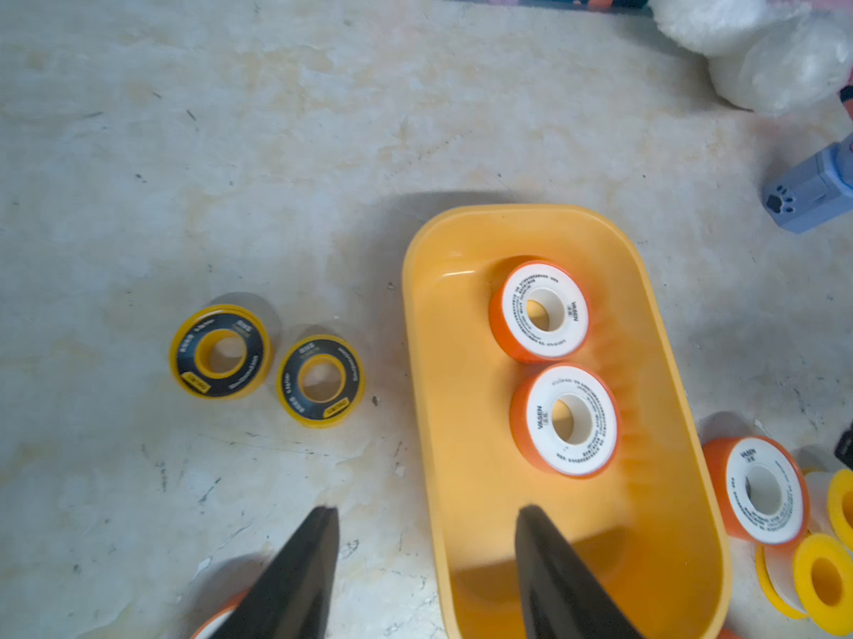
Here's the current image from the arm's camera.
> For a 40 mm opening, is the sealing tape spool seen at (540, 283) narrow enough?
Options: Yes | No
No
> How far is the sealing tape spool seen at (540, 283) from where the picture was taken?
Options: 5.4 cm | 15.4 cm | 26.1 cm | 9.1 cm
26.1 cm
